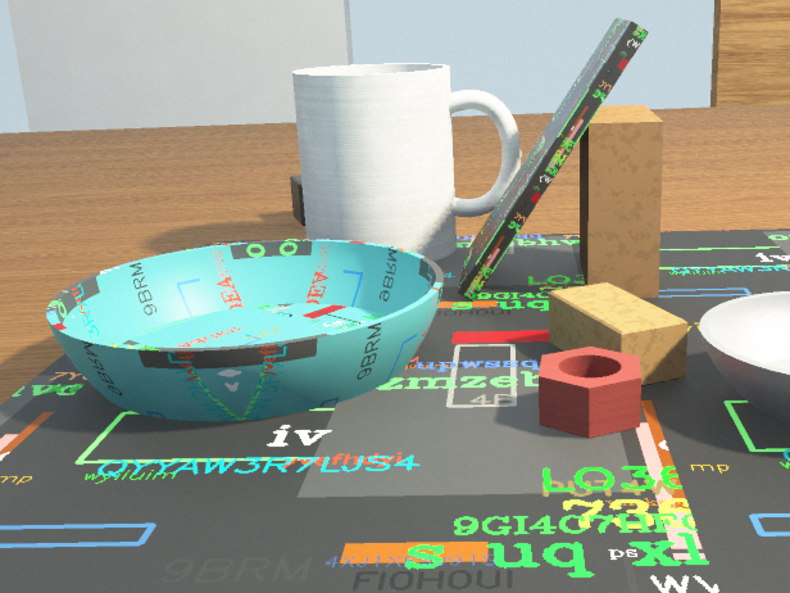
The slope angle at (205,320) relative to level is 1 degree.
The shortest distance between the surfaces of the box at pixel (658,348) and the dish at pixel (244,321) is 41 mm.
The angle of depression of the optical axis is 17 degrees.
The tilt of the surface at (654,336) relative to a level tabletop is 90 degrees.
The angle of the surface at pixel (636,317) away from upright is 90 degrees.
